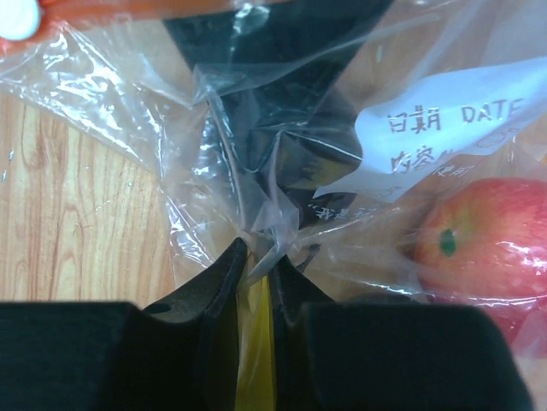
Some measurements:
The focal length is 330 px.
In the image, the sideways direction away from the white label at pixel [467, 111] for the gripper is left.
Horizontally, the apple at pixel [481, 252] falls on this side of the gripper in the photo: right
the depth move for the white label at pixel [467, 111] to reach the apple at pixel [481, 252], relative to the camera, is farther
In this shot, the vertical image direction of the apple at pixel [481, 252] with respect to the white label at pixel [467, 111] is down.
